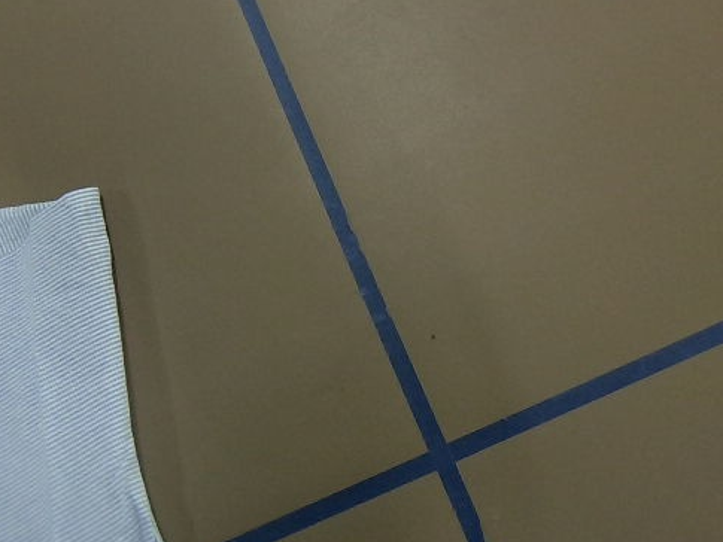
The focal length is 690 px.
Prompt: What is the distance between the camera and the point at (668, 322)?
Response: about 35.0 centimeters

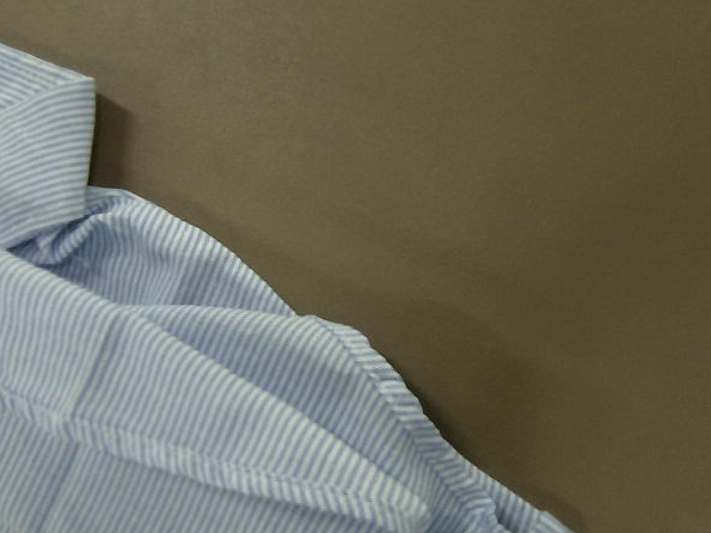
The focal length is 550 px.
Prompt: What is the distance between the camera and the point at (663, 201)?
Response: about 16.1 centimeters

